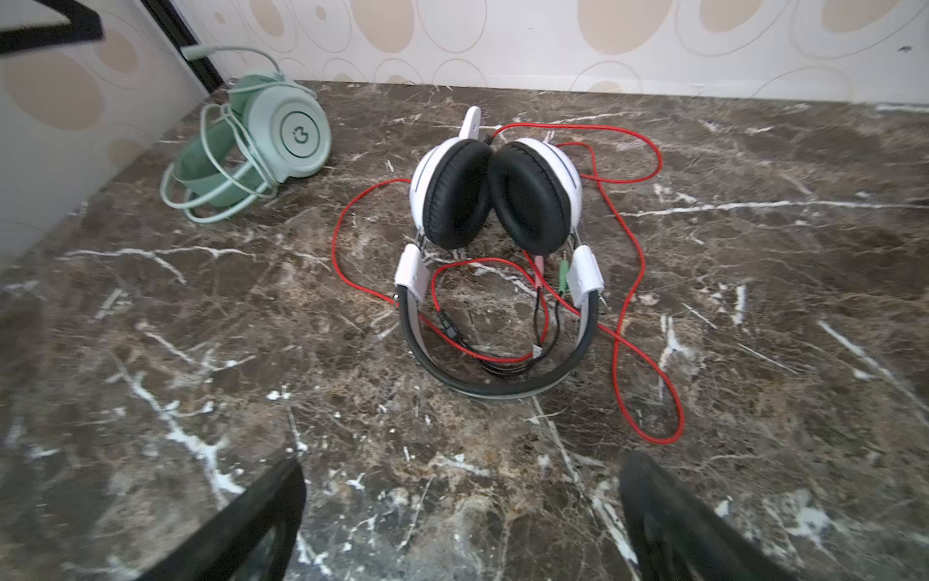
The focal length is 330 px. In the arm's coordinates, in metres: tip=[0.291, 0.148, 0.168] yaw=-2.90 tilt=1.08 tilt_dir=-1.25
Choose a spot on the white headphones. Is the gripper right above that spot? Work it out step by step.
White headphones: pixel (492, 201)
Spot straight below the gripper: (493, 505)
Error right in the image ≈ 0.016 m
Error up in the image ≈ 0.241 m
Image right, in the arm's axes = (cos(yaw), sin(yaw)) = (cos(-2.90), sin(-2.90)) = (-0.971, -0.239)
Image up, in the arm's axes = (-sin(yaw), cos(yaw)) = (0.239, -0.971)
Move = error right × image right + error up × image up = 0.016 × (-0.971, -0.239) + 0.241 × (0.239, -0.971) = (0.042, -0.238) m
New position = tip + move = (0.291, 0.148) + (0.042, -0.238) = (0.333, -0.090) m
Distance to move = √(0.042² + (-0.238)²) = 0.242 m
Lined up (within 0.02 m)? 0.242 ≥ 0.02, so no
